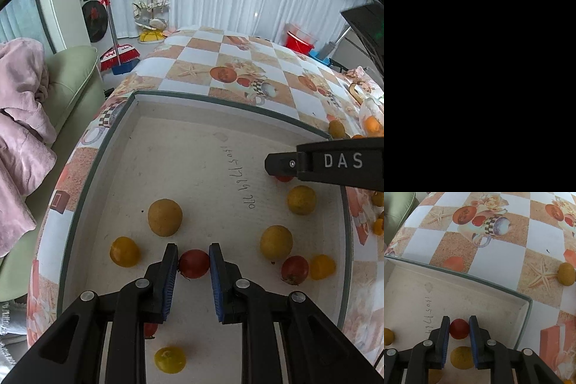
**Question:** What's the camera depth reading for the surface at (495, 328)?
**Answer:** 4.9 inches

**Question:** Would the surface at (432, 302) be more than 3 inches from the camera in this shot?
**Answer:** Yep

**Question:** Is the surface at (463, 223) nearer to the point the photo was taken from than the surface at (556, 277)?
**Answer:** Nope

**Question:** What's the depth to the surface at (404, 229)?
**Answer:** 7.4 inches

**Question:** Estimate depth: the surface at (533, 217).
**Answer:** 6.5 inches

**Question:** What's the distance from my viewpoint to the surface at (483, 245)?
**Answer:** 6.3 inches

